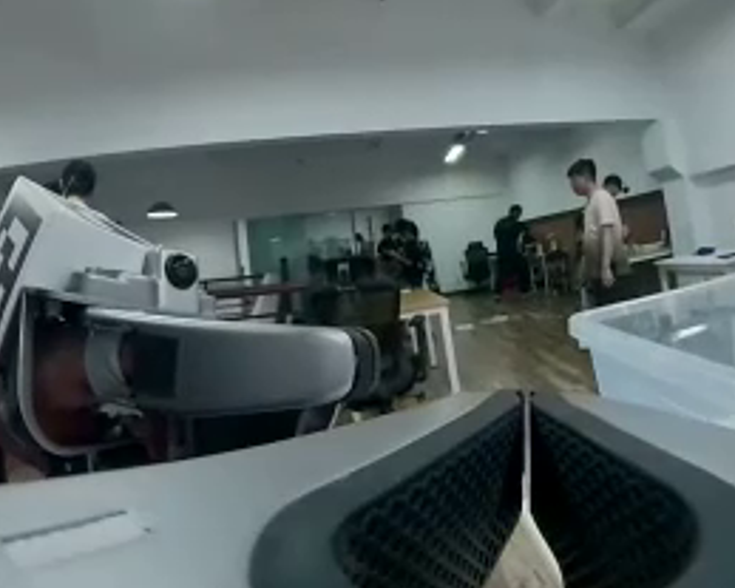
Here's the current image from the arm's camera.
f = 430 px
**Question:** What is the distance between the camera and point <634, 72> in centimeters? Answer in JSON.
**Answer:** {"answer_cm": 323}

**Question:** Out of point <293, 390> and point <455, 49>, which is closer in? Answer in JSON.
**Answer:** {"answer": "point <293, 390>"}

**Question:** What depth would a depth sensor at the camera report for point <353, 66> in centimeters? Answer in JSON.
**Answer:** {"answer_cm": 329}

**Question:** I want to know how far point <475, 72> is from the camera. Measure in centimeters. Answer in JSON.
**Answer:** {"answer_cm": 328}

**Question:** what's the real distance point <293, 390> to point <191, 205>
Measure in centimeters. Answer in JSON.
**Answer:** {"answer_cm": 741}

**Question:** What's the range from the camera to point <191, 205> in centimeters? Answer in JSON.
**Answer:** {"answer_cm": 690}

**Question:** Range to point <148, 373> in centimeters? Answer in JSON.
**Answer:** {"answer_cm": 14}

